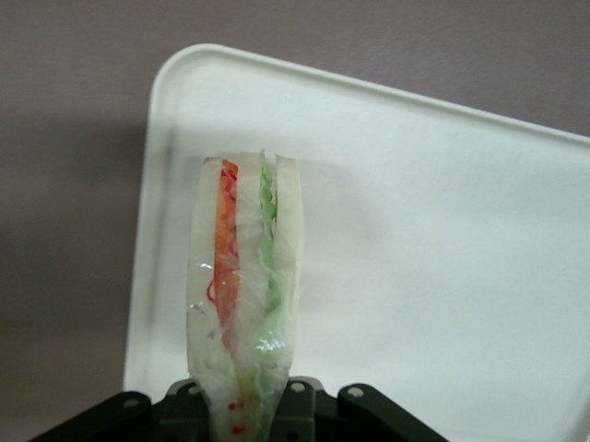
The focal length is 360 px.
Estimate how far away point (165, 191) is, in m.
0.231
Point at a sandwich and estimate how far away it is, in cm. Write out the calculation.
Pixel: (244, 295)
Edge pixels: (186, 292), (297, 300)
Apparent span = √((297 - 186)² + (300 - 292)²) = 111 px
Real span ≈ 3.9 cm
Depth = focal length × real span / apparent span = 360 × 3.9 / 111 = 12.6 cm
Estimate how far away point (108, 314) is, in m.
0.255
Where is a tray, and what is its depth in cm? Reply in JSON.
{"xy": [442, 230], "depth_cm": 25.1}
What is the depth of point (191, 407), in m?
0.108
